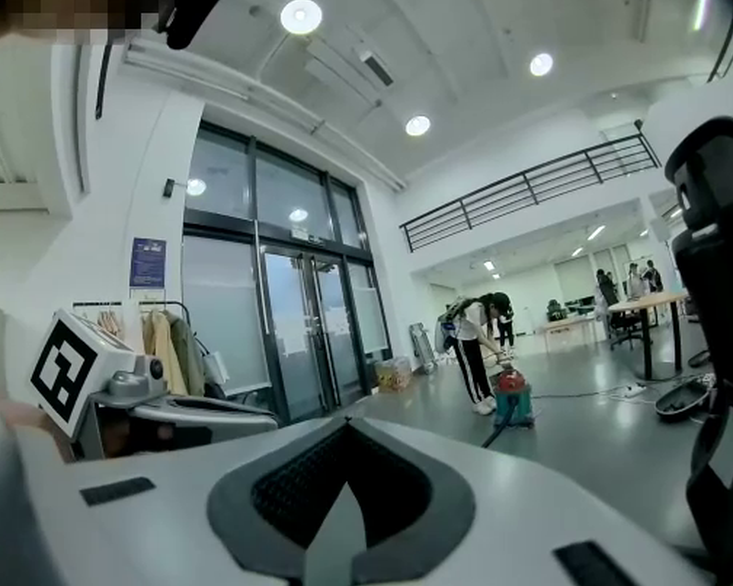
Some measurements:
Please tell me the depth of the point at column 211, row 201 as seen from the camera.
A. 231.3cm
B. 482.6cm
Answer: A.
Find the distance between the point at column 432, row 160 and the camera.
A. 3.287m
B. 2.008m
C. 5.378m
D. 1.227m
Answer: C.
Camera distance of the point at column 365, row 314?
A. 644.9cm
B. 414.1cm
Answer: B.
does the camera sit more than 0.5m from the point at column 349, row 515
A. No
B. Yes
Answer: B.
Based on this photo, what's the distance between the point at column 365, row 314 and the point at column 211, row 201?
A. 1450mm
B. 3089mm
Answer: B.
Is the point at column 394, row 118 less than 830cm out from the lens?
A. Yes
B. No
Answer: A.
